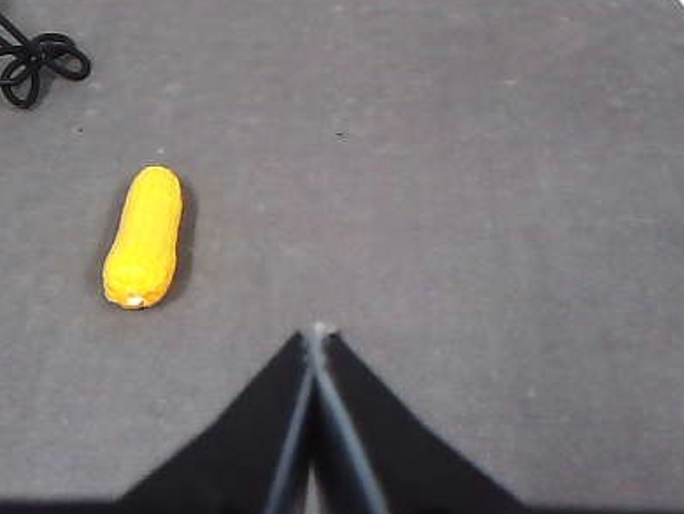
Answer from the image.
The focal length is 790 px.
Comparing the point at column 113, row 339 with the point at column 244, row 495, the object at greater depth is the point at column 113, row 339.
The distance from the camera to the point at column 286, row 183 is 63 centimetres.
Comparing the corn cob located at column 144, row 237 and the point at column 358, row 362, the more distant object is the corn cob located at column 144, row 237.
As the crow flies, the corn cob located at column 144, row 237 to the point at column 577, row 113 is 41 centimetres.
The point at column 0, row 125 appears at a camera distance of 66 centimetres.
